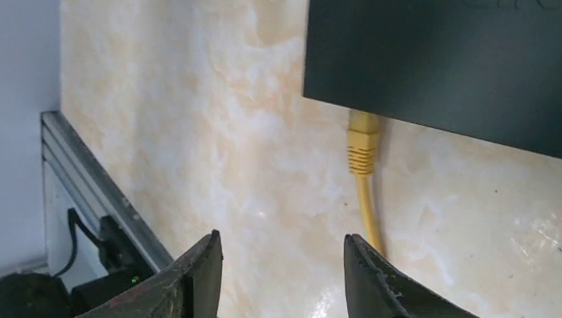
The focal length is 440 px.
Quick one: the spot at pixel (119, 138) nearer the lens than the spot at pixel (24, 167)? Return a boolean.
true

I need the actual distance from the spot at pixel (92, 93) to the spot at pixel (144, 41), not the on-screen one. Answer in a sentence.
The segment joining the spot at pixel (92, 93) and the spot at pixel (144, 41) has a length of 13.6 centimeters.

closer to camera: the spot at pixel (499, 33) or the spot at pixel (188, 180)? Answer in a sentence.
Between the spot at pixel (499, 33) and the spot at pixel (188, 180), the one more in the foreground is the spot at pixel (499, 33).

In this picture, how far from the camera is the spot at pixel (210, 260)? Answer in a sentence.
From where the picture was taken, the spot at pixel (210, 260) is about 12.0 centimeters away.

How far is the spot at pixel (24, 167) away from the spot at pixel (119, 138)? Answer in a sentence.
The estimated distance from the spot at pixel (119, 138) to the spot at pixel (24, 167) is 28.4 centimeters.

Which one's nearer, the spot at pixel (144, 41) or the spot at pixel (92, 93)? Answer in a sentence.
Of the spot at pixel (92, 93) and the spot at pixel (144, 41), the one nearer the lens is the spot at pixel (144, 41).

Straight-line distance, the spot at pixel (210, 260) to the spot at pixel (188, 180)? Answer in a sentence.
The direct distance between the spot at pixel (210, 260) and the spot at pixel (188, 180) works out to 24.7 centimeters.

